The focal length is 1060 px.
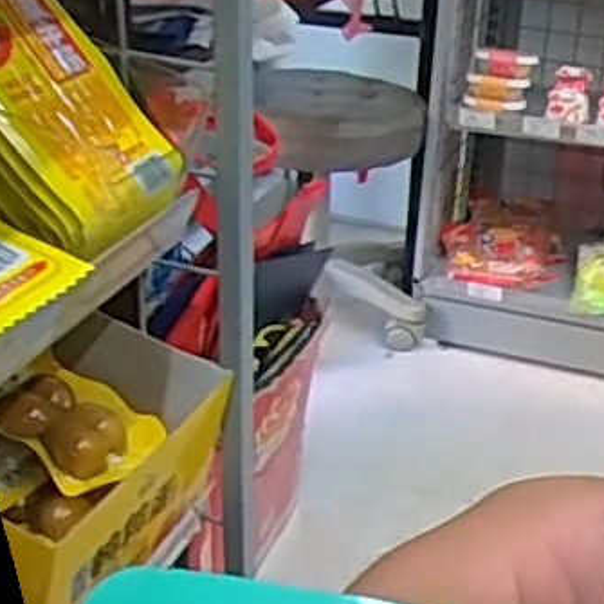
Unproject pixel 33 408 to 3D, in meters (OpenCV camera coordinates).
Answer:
(-0.116, 0.046, 0.470)

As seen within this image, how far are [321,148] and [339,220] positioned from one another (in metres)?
0.615

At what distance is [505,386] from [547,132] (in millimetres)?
392

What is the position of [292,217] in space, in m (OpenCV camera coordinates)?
(-0.009, -0.085, 1.062)

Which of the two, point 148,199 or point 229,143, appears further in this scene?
point 229,143

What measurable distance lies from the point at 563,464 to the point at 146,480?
1.146 m

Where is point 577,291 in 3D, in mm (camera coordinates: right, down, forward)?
(423, -17, 1606)

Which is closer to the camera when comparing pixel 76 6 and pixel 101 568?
pixel 101 568

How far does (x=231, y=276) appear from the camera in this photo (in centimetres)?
104.2

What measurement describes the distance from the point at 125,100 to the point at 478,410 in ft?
3.872

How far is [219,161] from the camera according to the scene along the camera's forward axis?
1.018m

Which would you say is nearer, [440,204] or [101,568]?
[101,568]

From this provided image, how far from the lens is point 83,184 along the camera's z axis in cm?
41.6

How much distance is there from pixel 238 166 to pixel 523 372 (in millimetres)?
770

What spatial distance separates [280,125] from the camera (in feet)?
4.942

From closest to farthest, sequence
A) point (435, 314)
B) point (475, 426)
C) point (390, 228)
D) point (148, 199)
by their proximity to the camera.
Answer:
point (148, 199)
point (475, 426)
point (435, 314)
point (390, 228)

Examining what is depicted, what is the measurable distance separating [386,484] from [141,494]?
0.945 m

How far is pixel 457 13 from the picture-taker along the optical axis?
1678 mm

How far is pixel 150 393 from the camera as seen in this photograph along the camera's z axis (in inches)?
21.92

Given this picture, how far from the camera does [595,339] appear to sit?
5.190ft

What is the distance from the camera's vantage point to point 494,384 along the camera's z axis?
162.6 cm

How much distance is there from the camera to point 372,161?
1.519m

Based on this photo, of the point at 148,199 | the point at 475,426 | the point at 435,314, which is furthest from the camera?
the point at 435,314
